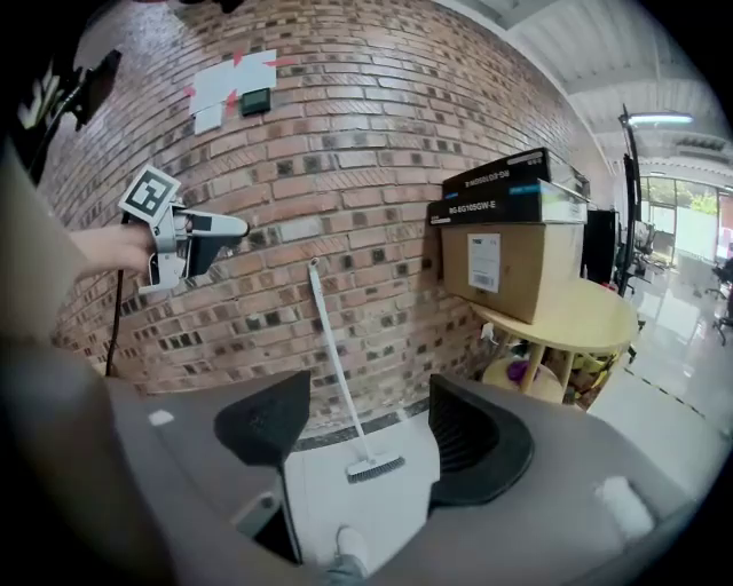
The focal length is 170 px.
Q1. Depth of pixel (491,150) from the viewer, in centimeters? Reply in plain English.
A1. In this image, the depth of pixel (491,150) is roughly 53.5 cm.

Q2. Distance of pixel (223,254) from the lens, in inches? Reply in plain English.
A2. From the lens, pixel (223,254) is about 16.0 in away.

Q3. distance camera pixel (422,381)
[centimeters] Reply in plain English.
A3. The z-distance from the camera to pixel (422,381) is 76.6 cm.

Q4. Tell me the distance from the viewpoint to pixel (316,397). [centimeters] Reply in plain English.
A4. Pixel (316,397) is at a depth of 62.6 cm.

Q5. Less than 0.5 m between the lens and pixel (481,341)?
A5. no

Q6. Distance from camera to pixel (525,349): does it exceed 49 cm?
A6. yes

